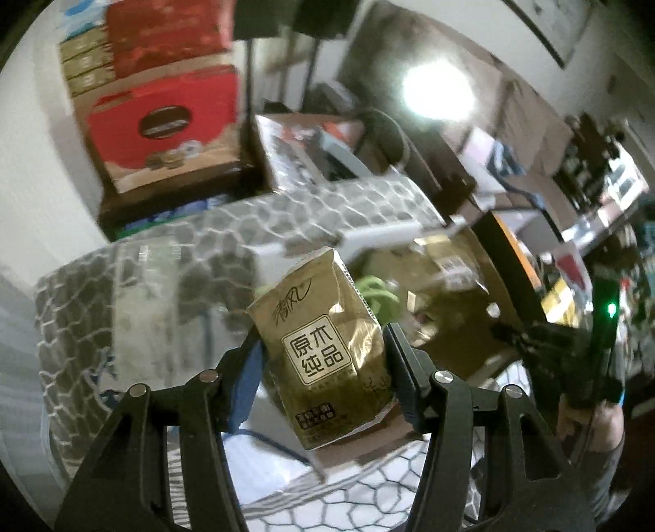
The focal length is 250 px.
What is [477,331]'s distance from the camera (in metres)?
0.242

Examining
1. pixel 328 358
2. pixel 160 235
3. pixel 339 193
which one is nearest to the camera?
pixel 328 358

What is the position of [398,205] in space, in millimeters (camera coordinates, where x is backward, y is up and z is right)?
(-348, 85, 105)

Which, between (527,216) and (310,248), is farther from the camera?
(527,216)

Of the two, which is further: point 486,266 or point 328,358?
point 486,266

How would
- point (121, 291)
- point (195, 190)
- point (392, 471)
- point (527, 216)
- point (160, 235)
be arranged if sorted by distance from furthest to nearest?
point (195, 190), point (527, 216), point (160, 235), point (121, 291), point (392, 471)

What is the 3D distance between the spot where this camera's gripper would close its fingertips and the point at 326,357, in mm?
40

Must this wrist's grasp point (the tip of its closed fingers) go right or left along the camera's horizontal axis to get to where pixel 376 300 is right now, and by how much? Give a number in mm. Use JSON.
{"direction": "right", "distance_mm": 45}

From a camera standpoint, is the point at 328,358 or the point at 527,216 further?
the point at 527,216

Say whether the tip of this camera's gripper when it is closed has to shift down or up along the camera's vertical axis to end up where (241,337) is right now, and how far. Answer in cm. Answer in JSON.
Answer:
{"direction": "down", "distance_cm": 3.2}

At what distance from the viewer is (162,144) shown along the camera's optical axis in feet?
1.377

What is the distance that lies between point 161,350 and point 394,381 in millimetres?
198

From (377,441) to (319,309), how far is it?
14.5 cm

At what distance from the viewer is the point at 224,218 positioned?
0.270m

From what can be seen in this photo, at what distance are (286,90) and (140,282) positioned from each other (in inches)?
38.42

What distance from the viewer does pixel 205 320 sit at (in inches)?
8.43

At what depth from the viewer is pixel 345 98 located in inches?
29.77

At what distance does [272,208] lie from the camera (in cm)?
29.1

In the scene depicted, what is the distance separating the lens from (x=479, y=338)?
9.46 inches

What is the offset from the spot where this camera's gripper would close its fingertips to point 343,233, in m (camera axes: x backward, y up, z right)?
(-0.087, 0.061, 0.016)

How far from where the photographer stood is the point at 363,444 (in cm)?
16.5

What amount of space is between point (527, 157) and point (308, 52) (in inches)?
51.89

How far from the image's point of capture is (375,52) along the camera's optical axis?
68.7 cm

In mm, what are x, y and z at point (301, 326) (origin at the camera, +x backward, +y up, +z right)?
(-97, -24, -9)

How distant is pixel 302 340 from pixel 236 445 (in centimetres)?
15.8

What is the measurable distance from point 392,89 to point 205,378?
2.680 ft

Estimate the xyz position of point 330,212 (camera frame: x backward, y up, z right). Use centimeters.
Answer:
(-31.0, 6.5, 0.7)
